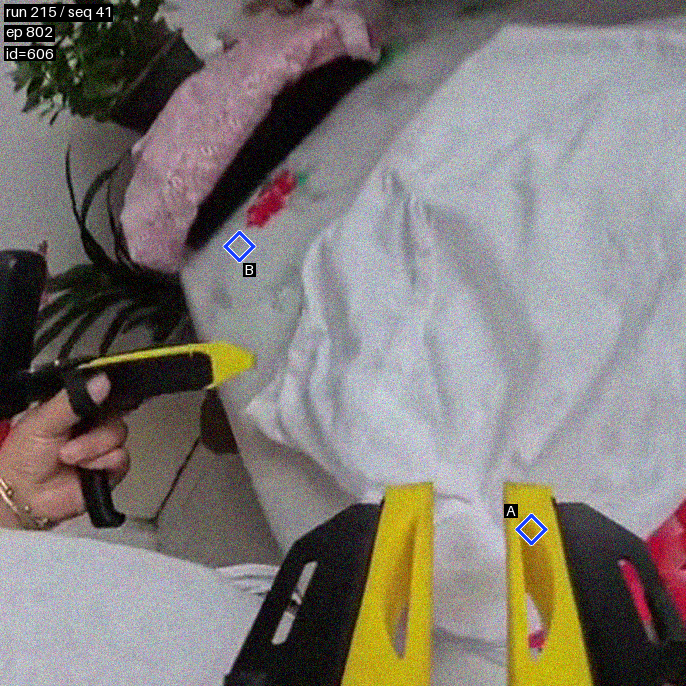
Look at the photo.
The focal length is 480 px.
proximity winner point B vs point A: Point A.
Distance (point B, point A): 46.3 cm.
